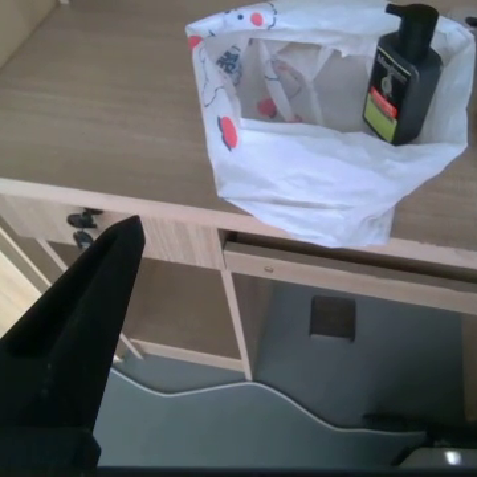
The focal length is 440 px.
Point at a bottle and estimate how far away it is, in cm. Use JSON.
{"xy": [407, 61], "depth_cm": 39.8}
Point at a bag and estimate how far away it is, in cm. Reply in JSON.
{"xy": [310, 172], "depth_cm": 35.3}
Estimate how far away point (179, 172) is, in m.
0.457
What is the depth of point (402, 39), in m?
0.395
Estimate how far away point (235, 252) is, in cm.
52.4
